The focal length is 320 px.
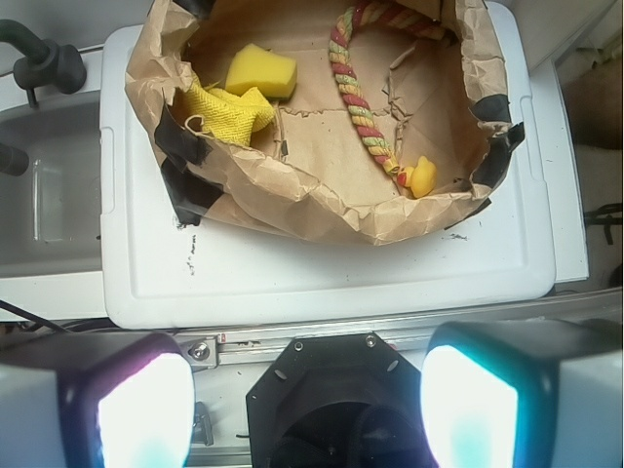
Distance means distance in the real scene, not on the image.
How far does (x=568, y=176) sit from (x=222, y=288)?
340mm

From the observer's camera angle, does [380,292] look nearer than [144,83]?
No

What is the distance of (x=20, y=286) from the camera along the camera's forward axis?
30.5 centimetres

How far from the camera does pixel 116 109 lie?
0.997 feet

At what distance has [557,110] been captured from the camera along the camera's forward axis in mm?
288

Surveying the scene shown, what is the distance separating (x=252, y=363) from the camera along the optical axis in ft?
0.936

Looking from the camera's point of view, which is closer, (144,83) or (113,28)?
(144,83)

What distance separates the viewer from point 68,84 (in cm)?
30.3

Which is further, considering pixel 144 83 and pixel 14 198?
pixel 14 198

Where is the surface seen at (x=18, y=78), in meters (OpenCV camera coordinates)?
(-0.275, -0.158, 0.284)

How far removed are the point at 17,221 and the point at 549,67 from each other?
56.5 cm

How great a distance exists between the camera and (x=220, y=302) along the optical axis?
28.8 centimetres

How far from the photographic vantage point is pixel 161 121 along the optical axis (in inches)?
7.30

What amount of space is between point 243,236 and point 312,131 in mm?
115

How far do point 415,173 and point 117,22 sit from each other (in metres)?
0.323

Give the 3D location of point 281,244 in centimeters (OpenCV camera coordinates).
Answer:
(-1.4, 0.5, 28.9)

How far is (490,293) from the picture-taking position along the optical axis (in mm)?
278

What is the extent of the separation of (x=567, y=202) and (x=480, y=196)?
0.185 m

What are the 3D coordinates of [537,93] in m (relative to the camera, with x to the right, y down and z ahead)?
(0.233, -0.141, 0.289)

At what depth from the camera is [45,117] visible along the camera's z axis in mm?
317

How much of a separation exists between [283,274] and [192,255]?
85 mm
